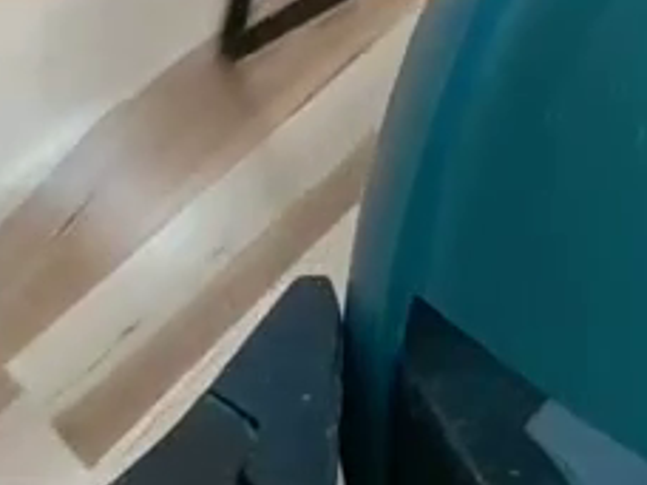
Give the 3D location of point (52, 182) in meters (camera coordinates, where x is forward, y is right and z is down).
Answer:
(0.305, -0.092, -0.020)

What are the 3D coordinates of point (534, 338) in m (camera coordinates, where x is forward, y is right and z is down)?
(0.135, 0.030, 0.014)

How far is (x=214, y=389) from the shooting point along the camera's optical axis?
77mm

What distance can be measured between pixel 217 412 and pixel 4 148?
24.8cm

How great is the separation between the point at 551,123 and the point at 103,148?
0.219m

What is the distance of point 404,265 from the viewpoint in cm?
9.2

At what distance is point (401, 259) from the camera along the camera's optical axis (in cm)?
9.1

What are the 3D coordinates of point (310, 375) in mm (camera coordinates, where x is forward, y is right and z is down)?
(79, -1, 11)

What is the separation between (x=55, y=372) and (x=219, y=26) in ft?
0.472

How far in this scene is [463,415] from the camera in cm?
7.3

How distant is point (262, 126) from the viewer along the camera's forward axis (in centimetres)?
35.6

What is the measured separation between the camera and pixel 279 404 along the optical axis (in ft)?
0.243

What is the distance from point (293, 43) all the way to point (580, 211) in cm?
25.2

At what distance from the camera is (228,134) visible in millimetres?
346

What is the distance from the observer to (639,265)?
144 mm

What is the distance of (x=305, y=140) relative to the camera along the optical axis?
366mm
